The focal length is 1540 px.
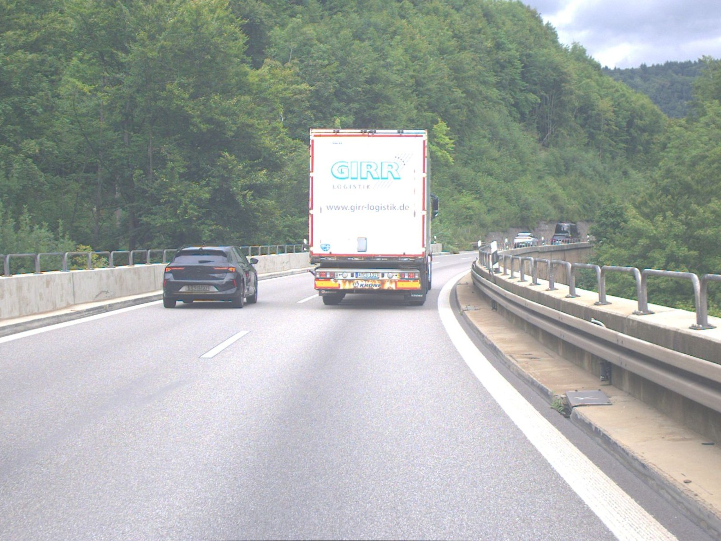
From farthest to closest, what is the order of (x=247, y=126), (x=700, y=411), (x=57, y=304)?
(x=247, y=126), (x=57, y=304), (x=700, y=411)

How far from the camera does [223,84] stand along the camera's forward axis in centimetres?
7364

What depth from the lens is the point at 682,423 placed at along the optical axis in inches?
471

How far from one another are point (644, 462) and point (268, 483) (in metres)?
2.49

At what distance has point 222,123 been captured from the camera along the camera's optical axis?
70.7m

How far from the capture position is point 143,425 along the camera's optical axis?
12700mm

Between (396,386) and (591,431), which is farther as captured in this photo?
(396,386)

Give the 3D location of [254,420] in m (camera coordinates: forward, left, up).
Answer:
(13.16, 0.90, -1.27)

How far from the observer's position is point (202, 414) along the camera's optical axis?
1366cm

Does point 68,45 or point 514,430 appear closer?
point 514,430

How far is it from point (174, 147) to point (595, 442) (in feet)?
201

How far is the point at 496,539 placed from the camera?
8004mm

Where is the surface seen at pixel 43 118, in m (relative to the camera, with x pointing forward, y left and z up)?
(63.80, 13.17, 6.24)

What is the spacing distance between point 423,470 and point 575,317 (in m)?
7.07

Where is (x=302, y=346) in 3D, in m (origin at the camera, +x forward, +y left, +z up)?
(22.38, 0.85, -1.09)

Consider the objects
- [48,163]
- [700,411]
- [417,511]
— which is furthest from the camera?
[48,163]

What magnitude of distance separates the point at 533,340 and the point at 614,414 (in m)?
9.27

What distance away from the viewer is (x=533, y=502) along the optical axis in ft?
30.1

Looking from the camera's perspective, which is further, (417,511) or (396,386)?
(396,386)

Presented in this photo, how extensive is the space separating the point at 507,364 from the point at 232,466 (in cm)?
924

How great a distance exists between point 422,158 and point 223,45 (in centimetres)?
4103

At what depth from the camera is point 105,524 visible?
8397 millimetres

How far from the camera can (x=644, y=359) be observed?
13.0 metres
